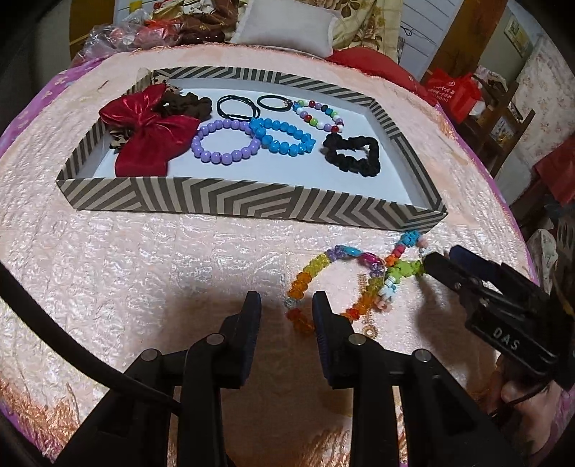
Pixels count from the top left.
Question: Which is at a greater distance from the camera, the surface at (308,190) or the surface at (314,234)? Reply in plain English.
Answer: Between the surface at (308,190) and the surface at (314,234), the greater distance from the camera belongs to the surface at (314,234).

Question: Say how far the surface at (159,149) is from the surface at (152,109). Use millimeters. A rough figure will do. Reply in plain English.
Answer: The surface at (159,149) and the surface at (152,109) are 49 millimetres apart.

Question: Estimate depth: the surface at (349,370). Use millimeters. A rough figure will do. Reply in plain English.
Answer: Looking through the camera, the surface at (349,370) is about 62 millimetres away.

Question: What's the distance from my viewpoint to the surface at (159,149) in millimeters? A rough figure will do. Reply in plain English.
Answer: The depth of the surface at (159,149) is 147 millimetres.

Question: i need the depth for the surface at (152,109)
Use millimeters. A rough figure will do. Reply in plain English.
Answer: The estimated depth of the surface at (152,109) from the camera is 147 millimetres.

Question: Give the depth of the surface at (242,239) relative to the camera. Use millimeters. A rough figure will do. Reply in plain English.
Answer: The surface at (242,239) sits 145 millimetres from the camera.

